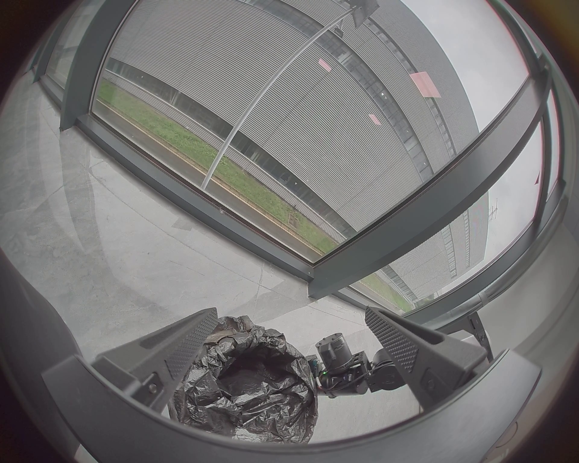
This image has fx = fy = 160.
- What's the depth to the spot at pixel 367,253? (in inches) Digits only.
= 23
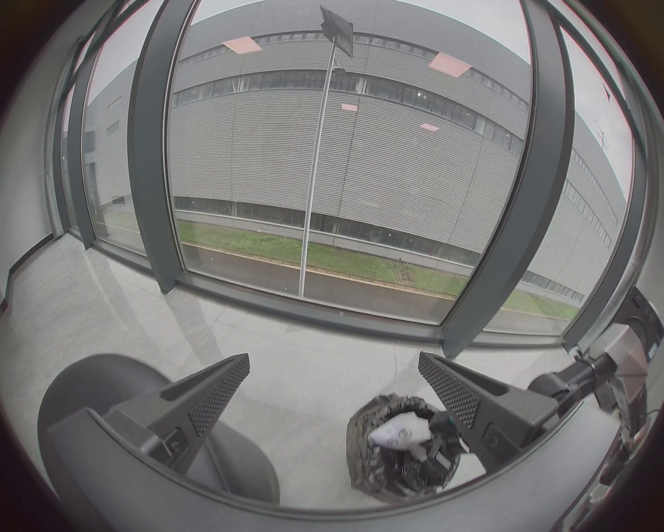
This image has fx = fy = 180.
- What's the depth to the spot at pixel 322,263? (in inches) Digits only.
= 28
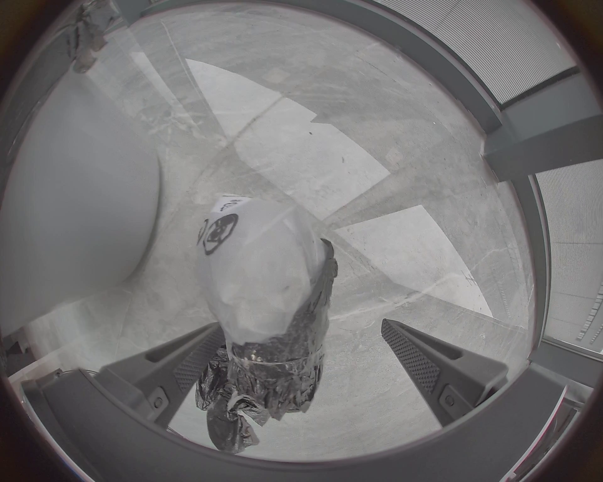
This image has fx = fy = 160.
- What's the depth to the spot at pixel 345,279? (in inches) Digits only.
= 7
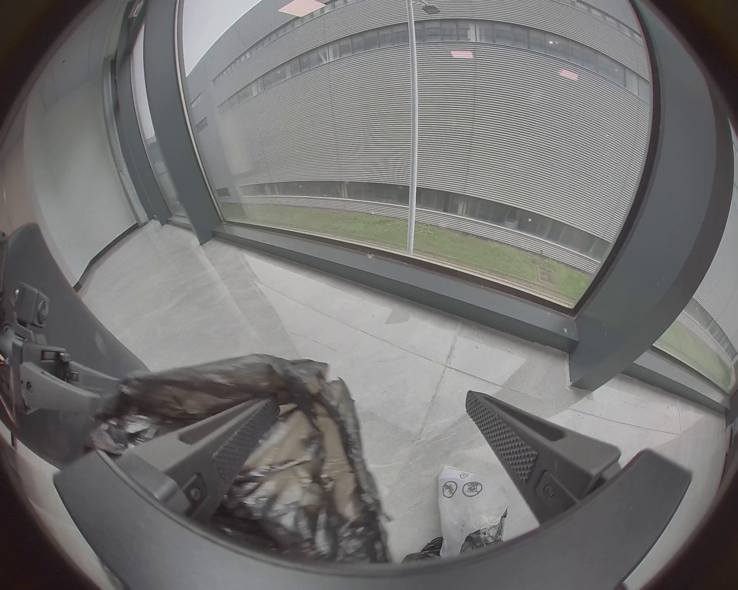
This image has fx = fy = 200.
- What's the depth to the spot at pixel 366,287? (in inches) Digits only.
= 19
